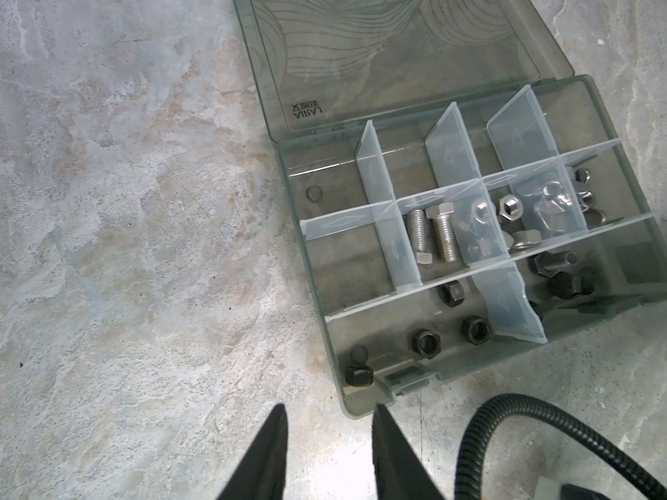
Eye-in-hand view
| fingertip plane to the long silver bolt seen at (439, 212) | 183 millimetres |
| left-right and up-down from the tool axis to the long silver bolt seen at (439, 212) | Right by 103 millimetres and up by 7 millimetres |
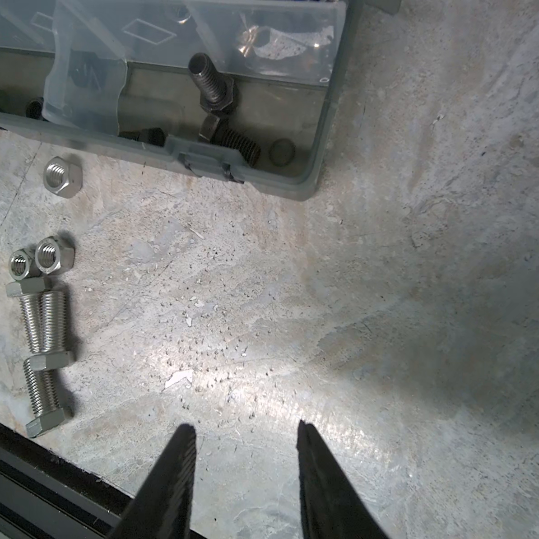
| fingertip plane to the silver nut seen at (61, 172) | 166 millimetres |
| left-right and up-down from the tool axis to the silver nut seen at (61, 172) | Left by 129 millimetres and up by 46 millimetres |
